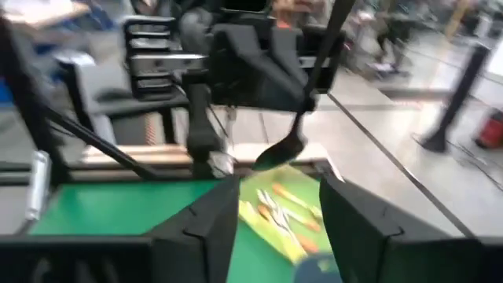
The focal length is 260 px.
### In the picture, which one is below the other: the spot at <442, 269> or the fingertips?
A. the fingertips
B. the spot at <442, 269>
B

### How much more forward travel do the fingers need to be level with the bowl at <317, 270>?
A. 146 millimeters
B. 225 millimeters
B

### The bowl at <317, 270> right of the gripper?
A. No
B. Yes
B

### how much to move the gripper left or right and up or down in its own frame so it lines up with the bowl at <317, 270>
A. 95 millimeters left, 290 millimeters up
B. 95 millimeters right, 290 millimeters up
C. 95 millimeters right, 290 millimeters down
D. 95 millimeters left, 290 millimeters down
C

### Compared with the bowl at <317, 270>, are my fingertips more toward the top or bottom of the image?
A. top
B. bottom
A

